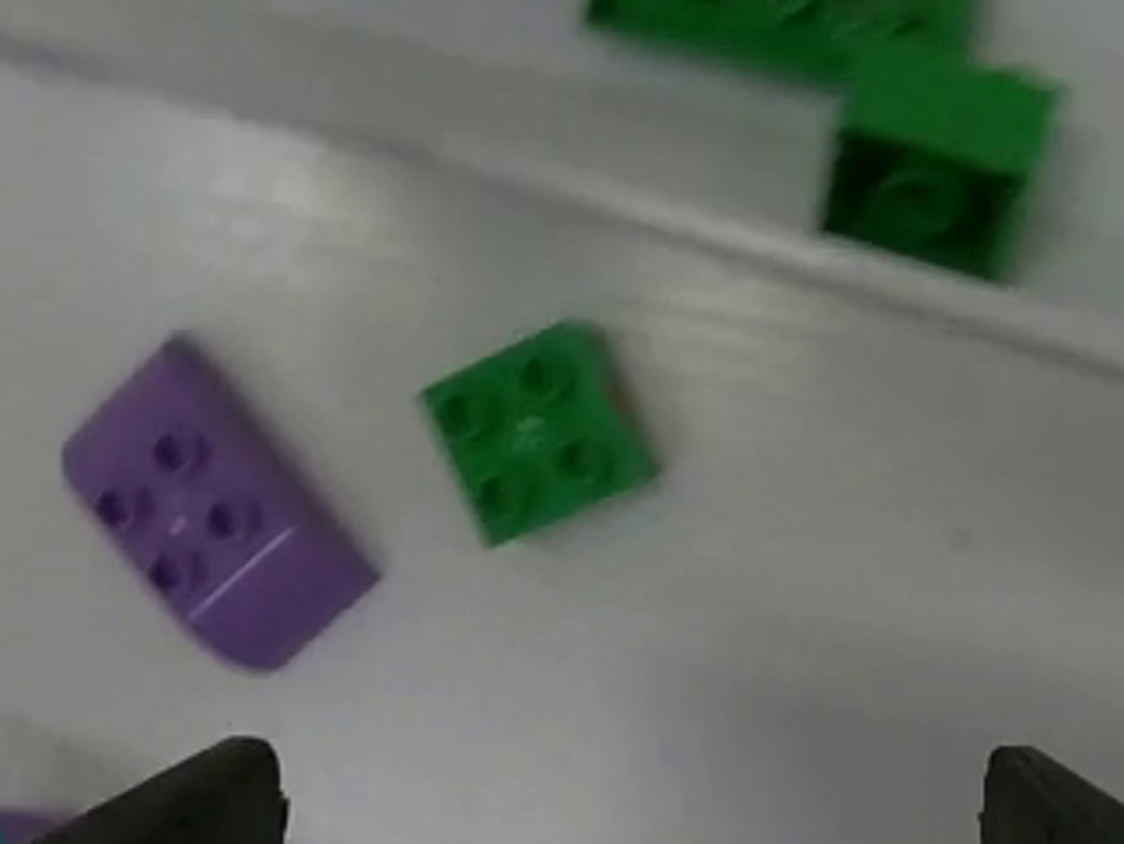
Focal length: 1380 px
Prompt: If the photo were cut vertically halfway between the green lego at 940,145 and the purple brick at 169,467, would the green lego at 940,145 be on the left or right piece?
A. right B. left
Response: A

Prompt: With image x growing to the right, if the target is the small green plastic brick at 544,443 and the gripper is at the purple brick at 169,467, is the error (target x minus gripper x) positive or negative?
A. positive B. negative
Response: A

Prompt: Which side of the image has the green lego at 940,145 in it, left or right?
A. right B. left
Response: A

